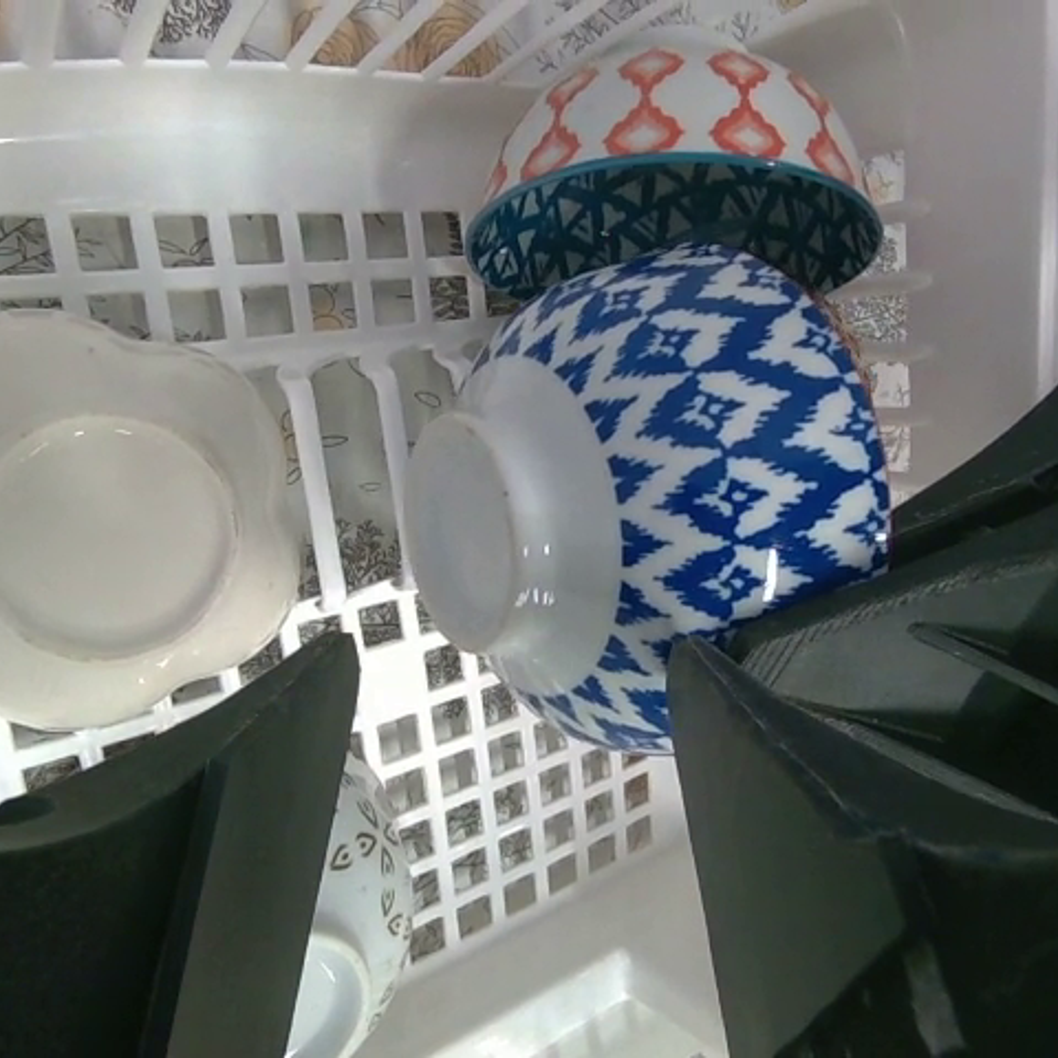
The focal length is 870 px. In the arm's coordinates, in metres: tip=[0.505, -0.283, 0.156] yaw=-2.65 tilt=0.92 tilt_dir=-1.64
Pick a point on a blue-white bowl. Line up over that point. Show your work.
Blue-white bowl: at (653, 472)
Spot straight below the gripper: (308, 566)
Error right in the picture: about 0.019 m
Error up in the picture: about 0.029 m
Picture right, in the arm's axes = (cos(yaw), sin(yaw)) = (cos(-2.65), sin(-2.65)) = (-0.882, -0.472)
Picture up, in the arm's axes = (-sin(yaw), cos(yaw)) = (0.472, -0.882)
Move = error right * picture right + error up * picture up = 0.019 * (-0.882, -0.472) + 0.029 * (0.472, -0.882) = (-0.003, -0.035) m
Goal = tip + move = (0.505, -0.283) + (-0.003, -0.035) = (0.502, -0.318) m
Length of the move = sqrt((-0.003)^2 + (-0.035)^2) = 0.035 m
Lined up to begin with (within 0.02 m)? 0.035 >= 0.02, so no
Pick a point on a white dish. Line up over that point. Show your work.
White dish: at (71, 494)
Spot straight below the gripper: (308, 566)
Error right in the picture: about -0.057 m
Error up in the picture: about 0.023 m
Picture right, in the arm's axes = (cos(yaw), sin(yaw)) = (cos(-2.65), sin(-2.65)) = (-0.882, -0.472)
Picture up, in the arm's axes = (-sin(yaw), cos(yaw)) = (0.472, -0.882)
Move = error right * picture right + error up * picture up = -0.057 * (-0.882, -0.472) + 0.023 * (0.472, -0.882) = (0.061, 0.007) m
Goal = tip + move = (0.505, -0.283) + (0.061, 0.007) = (0.566, -0.276) m
Length of the move = sqrt(0.061^2 + 0.007^2) = 0.061 m
Lined up to begin with (within 0.02 m)? 0.061 >= 0.02, so no
